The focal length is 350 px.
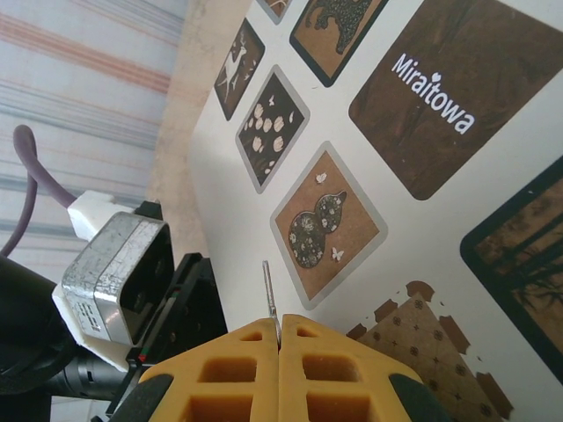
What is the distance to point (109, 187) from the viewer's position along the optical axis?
24.72 inches

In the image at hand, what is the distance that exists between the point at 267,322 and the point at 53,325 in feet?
0.533

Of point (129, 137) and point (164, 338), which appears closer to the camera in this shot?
point (164, 338)

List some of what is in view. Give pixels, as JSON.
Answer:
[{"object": "thin silver key", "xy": [268, 286]}]

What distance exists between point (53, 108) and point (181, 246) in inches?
13.67

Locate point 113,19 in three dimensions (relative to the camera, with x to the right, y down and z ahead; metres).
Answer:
(-0.274, -0.311, 0.565)

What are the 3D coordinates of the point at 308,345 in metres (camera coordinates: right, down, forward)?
(0.006, 0.030, 0.075)

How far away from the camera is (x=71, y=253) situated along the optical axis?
620mm

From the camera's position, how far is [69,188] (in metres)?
0.594

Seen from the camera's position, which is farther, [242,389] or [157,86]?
[157,86]

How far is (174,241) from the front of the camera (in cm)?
44.6

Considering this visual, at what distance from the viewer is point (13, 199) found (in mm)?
556

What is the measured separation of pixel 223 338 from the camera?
0.260 ft

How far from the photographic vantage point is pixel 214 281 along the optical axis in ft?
0.679

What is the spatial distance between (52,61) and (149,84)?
0.486ft

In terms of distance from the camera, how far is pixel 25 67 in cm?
52.3

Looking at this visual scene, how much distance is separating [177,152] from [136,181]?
0.661 ft

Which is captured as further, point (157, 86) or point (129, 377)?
point (157, 86)
